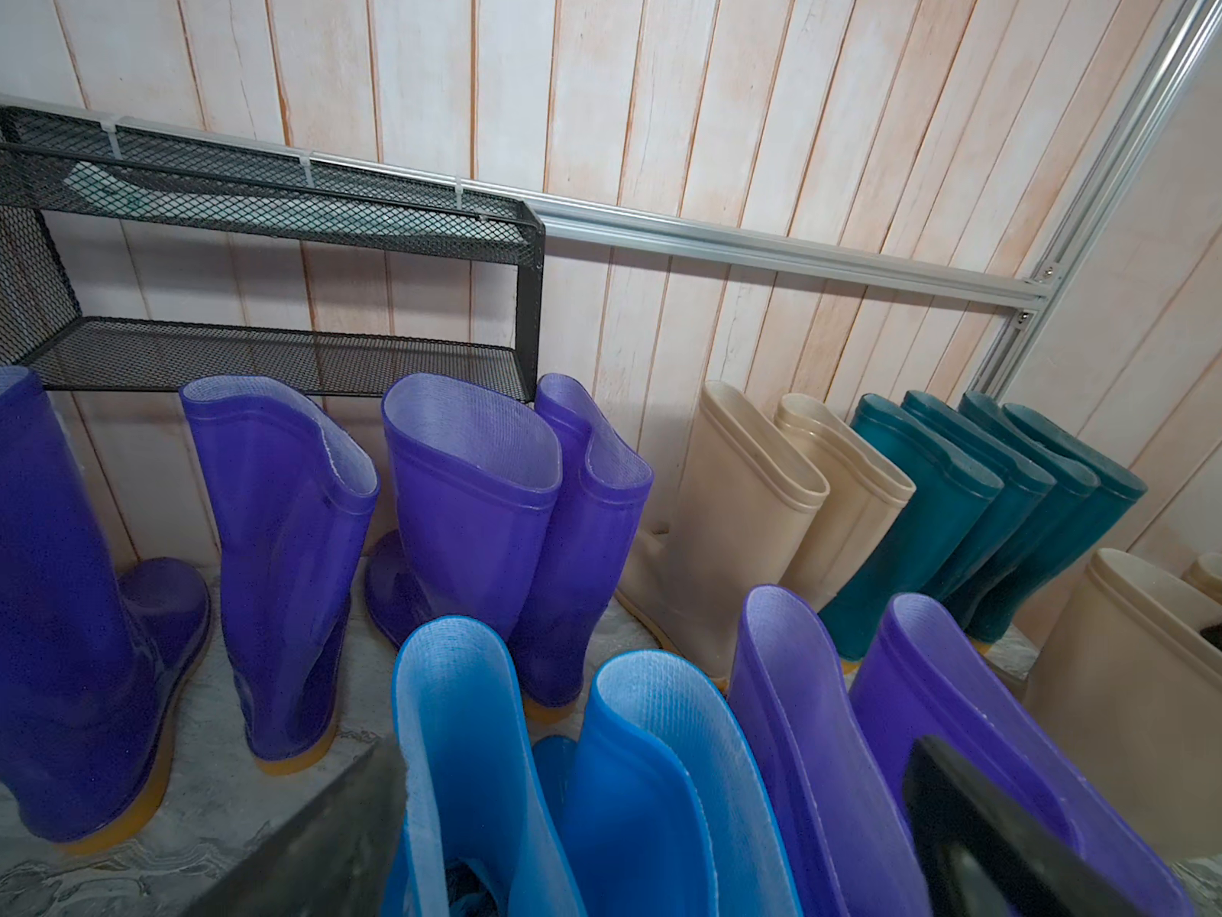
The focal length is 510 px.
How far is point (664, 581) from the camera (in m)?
0.542
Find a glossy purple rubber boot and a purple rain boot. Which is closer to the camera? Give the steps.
Glossy purple rubber boot: pixel (65, 647), depth ≈ 29.3 cm
Purple rain boot: pixel (604, 472), depth ≈ 33.3 cm
Depths: 29.3 < 33.3
Closer: glossy purple rubber boot
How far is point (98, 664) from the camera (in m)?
0.316
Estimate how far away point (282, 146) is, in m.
0.394
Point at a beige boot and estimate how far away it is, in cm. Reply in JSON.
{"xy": [752, 491], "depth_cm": 40.5}
